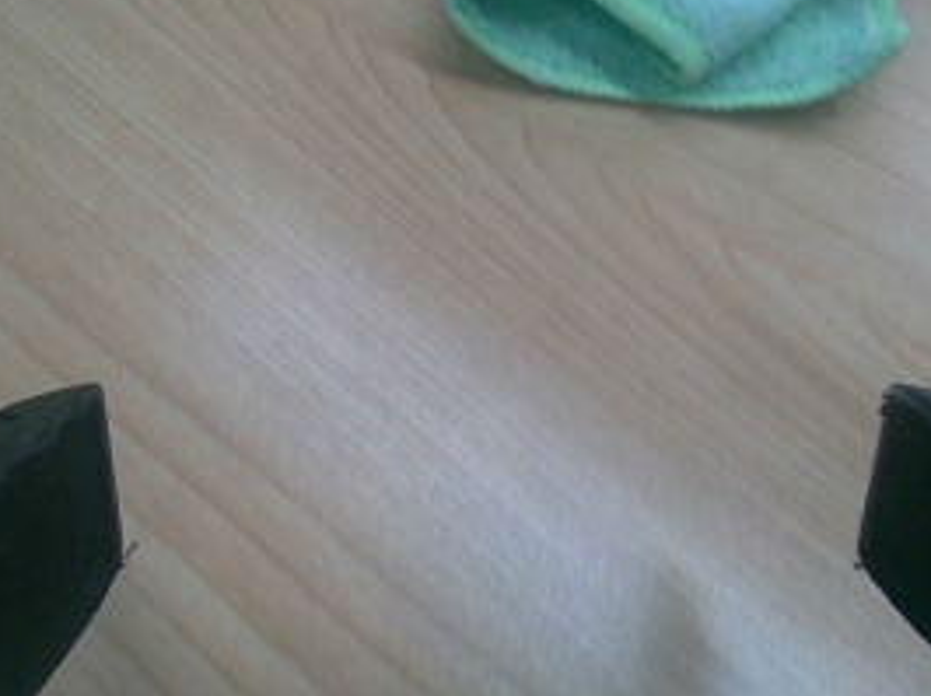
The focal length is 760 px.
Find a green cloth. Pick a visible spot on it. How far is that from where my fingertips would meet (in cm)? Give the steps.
Where the fingertips would meet: at (479, 407), depth ≈ 11.2 cm
Green cloth: at (712, 26), depth ≈ 17.0 cm
Ahead = object depth − fingertip depth = 17.0 − 11.2 = 5.8 cm
Right of the fingertips ≈ 5.7 cm
Down from the fingertips ≈ -8.2 cm
Distance = √(ahead² + right² + down²) = √(5.8² + 5.7² + (-8.2)²) = 11.5 cm
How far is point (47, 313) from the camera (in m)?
0.17
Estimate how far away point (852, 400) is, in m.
0.15
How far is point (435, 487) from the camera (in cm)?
14.4
